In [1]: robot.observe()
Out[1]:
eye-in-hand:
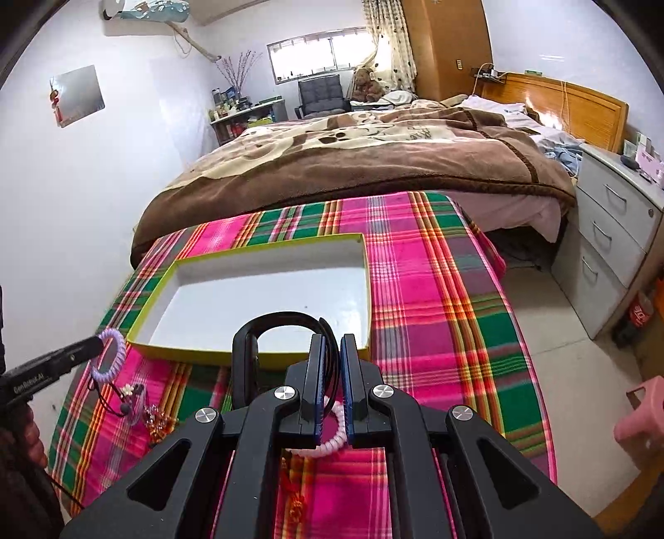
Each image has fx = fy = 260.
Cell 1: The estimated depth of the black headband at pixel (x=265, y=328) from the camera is 135 millimeters.
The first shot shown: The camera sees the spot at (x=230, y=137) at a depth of 2348 millimeters.
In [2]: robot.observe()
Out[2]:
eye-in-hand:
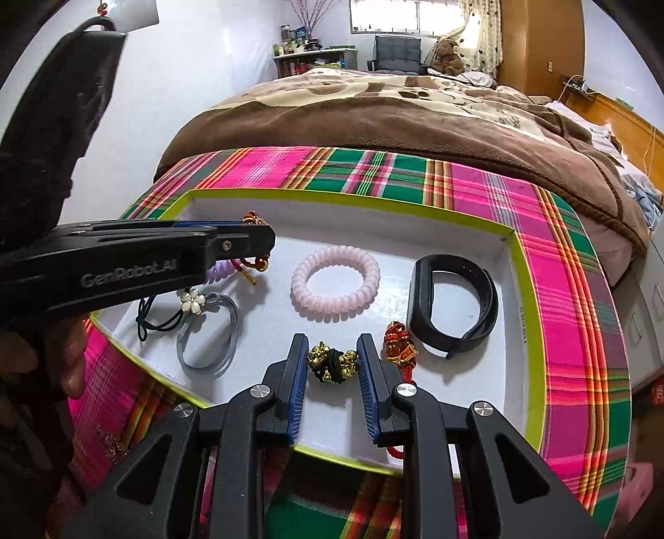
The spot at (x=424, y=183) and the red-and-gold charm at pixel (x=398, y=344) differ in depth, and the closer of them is the red-and-gold charm at pixel (x=398, y=344).
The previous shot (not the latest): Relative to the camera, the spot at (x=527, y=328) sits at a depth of 673 millimeters.
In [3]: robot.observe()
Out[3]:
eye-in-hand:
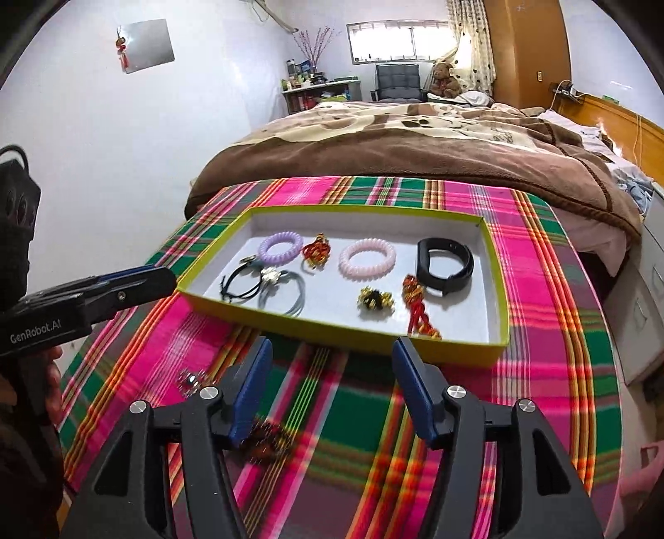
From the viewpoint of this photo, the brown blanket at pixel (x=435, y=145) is 668 millimeters away.
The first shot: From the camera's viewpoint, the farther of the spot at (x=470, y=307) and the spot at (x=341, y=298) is the spot at (x=341, y=298).
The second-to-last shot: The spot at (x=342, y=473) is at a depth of 94 millimeters.
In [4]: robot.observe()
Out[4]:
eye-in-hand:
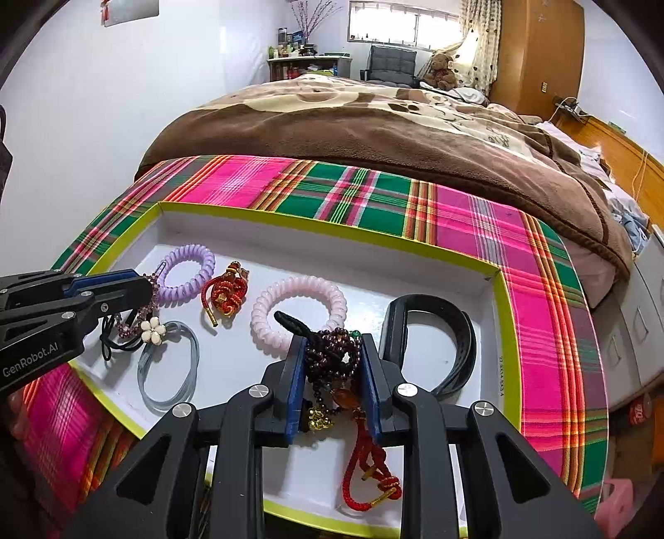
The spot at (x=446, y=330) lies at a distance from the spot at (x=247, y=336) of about 120 millimeters.
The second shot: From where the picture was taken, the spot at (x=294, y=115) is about 586 millimeters away.
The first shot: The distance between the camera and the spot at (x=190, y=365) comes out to 233 millimeters.
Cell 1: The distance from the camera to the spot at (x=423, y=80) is 1796 millimeters.
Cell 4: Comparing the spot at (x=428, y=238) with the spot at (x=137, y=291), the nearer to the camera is the spot at (x=137, y=291).
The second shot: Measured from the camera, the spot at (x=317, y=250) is 184 millimeters away.
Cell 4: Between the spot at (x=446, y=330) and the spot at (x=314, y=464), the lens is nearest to the spot at (x=314, y=464).
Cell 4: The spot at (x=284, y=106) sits 655 millimeters from the camera.
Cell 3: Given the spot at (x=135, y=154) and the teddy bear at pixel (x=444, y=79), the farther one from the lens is the teddy bear at pixel (x=444, y=79).
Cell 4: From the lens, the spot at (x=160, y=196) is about 258 millimeters away.
